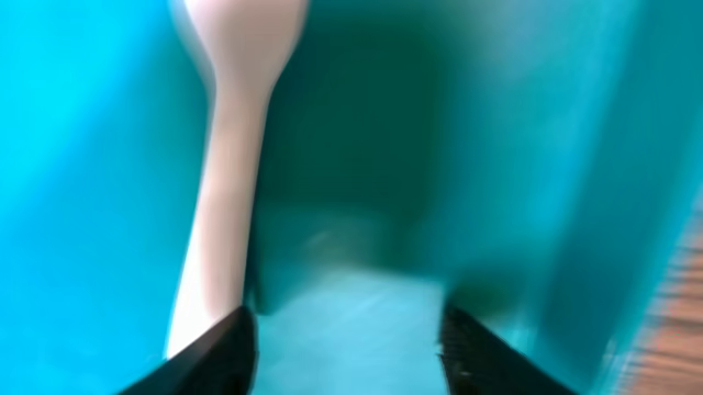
Query: how far between pixel (564, 333) and pixel (309, 170)
Use centimeters.
Result: 7.6
Query: So how far is pixel (584, 173) from pixel (642, 59), in centimeters?
Result: 2.4
Query: How far from the camera would you say pixel (584, 173) is, in centimeters?
Result: 7.8
Query: Could you figure out which of pixel (564, 333) and pixel (642, 59) is farther away?
Result: pixel (564, 333)
Query: In this picture, how far from the camera is pixel (477, 297), in centimeters?
Result: 9.3
Query: How far into the scene is pixel (212, 349), counting from the camera, in centimeters?
Result: 6.8
